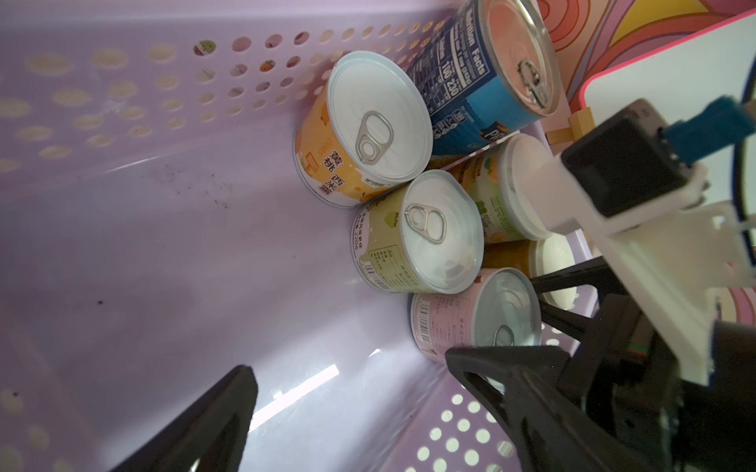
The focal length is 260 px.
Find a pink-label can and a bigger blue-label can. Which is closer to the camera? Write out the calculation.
Pink-label can: at (492, 315), depth ≈ 17.3 cm
Bigger blue-label can: at (484, 72), depth ≈ 14.6 cm
Depths: 14.6 < 17.3
Closer: bigger blue-label can
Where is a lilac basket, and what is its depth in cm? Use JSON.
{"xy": [177, 268], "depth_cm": 14.0}
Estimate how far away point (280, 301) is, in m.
0.17
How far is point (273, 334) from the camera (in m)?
0.16
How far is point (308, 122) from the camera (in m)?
0.16
